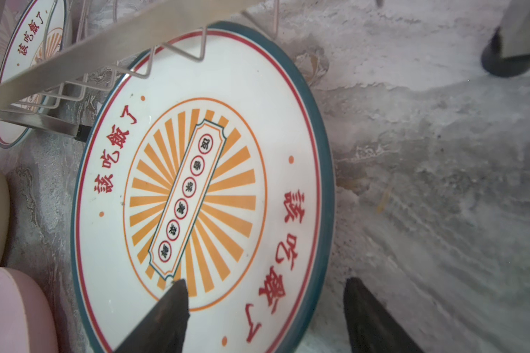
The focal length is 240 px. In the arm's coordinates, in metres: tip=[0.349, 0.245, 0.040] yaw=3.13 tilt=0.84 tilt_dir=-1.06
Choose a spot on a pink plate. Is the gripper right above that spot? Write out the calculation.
Pink plate: at (5, 334)
Spot straight below the gripper: (278, 286)
Error right in the picture: about -0.313 m
Error up in the picture: about -0.082 m
Picture right, in the arm's axes = (cos(yaw), sin(yaw)) = (cos(3.13), sin(3.13)) = (-1.000, 0.012)
Picture up, in the arm's axes = (-sin(yaw), cos(yaw)) = (-0.012, -1.000)
Move = error right * picture right + error up * picture up = -0.313 * (-1.000, 0.012) + (-0.082) * (-0.012, -1.000) = (0.314, 0.078) m
Target = tip + move = (0.349, 0.245) + (0.314, 0.078) = (0.663, 0.323) m
Length of the move = sqrt(0.314^2 + 0.078^2) = 0.324 m
Lined up (within 0.02 m)? 0.324 >= 0.02, so no
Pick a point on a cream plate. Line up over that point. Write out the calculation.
Cream plate: at (203, 202)
Spot straight below the gripper: (278, 286)
Error right in the picture: about -0.055 m
Error up in the picture: about 0.036 m
Picture right, in the arm's axes = (cos(yaw), sin(yaw)) = (cos(3.13), sin(3.13)) = (-1.000, 0.012)
Picture up, in the arm's axes = (-sin(yaw), cos(yaw)) = (-0.012, -1.000)
Move = error right * picture right + error up * picture up = -0.055 * (-1.000, 0.012) + 0.036 * (-0.012, -1.000) = (0.055, -0.037) m
Target = tip + move = (0.349, 0.245) + (0.055, -0.037) = (0.404, 0.208) m
Length of the move = sqrt(0.055^2 + (-0.037)^2) = 0.066 m
Already lined up (within 0.02 m)? 0.066 >= 0.02, so no
